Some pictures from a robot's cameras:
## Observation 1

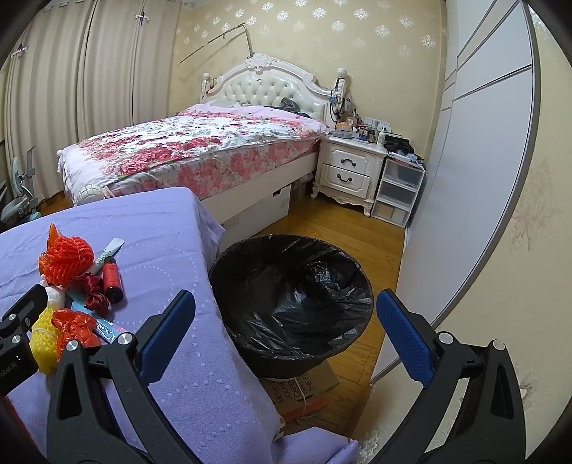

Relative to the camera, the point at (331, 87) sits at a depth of 174.8 cm.
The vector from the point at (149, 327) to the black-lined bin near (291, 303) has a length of 39.7 cm.
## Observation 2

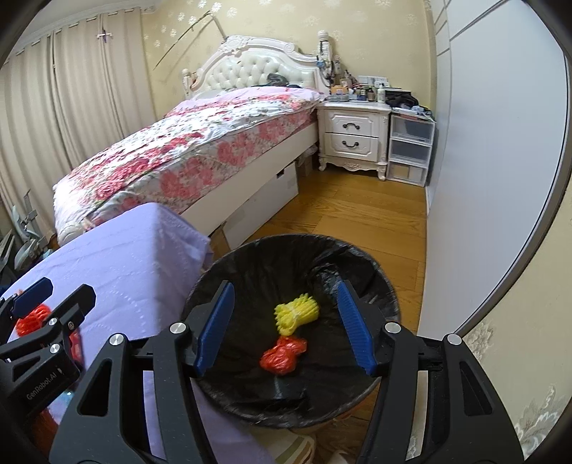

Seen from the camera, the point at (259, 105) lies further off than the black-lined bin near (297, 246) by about 74.7 cm.
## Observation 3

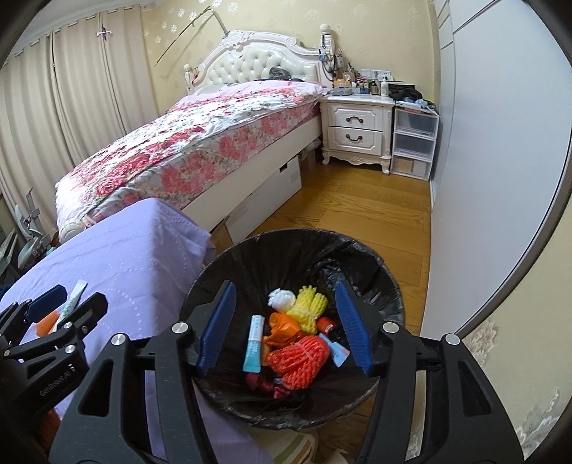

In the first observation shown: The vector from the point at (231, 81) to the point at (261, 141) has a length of 175.7 cm.
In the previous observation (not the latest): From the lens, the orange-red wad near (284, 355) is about 27.6 cm away.
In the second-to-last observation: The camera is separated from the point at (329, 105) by 134.7 cm.
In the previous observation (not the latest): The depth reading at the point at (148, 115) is 231.4 cm.
